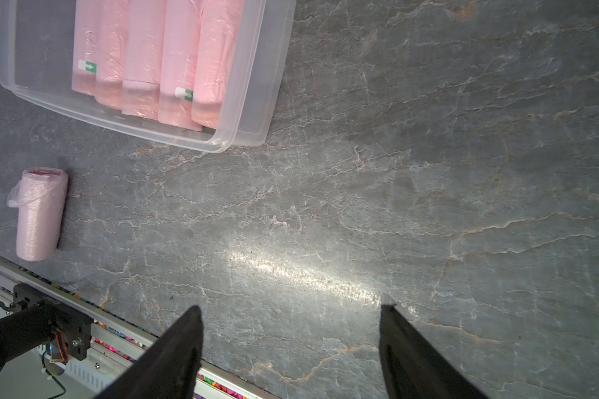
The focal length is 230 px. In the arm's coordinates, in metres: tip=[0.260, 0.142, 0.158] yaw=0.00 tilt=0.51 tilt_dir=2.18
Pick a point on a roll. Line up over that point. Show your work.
Roll: at (39, 193)
Spot straight below the gripper: (332, 238)
Gap right in the image: about -0.415 m
Gap up in the image: about 0.035 m
Image right, in the arm's axes = (cos(yaw), sin(yaw)) = (cos(0.00), sin(0.00)) = (1.000, 0.000)
Image up, in the arm's axes = (-sin(yaw), cos(yaw)) = (0.000, 1.000)
Move = gap right * image right + gap up * image up = -0.415 * (1.000, 0.000) + 0.035 * (0.000, 1.000) = (-0.415, 0.035) m
New position = tip + move = (0.260, 0.142) + (-0.415, 0.035) = (-0.155, 0.177) m
Distance to move = sqrt((-0.415)^2 + 0.035^2) = 0.416 m
Already lined up (within 0.02 m)? 0.416 >= 0.02, so no
